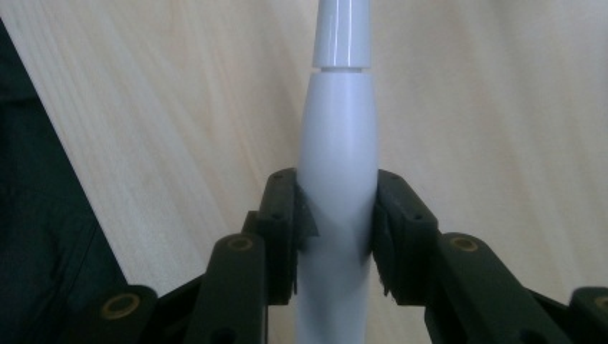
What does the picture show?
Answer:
Black gripper jaws hold a smooth, tapered white object above a light wood-grain surface, with dark fabric at the left edge.
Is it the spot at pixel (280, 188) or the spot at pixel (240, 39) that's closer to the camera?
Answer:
the spot at pixel (280, 188)
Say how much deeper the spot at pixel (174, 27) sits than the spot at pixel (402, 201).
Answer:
about 5.8 cm
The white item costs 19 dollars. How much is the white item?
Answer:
The white item costs 19 dollars.
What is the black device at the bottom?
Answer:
Gripper
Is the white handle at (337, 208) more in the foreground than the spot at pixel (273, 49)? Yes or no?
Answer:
yes
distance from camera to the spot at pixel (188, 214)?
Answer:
about 14.6 cm
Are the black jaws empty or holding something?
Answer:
Holding
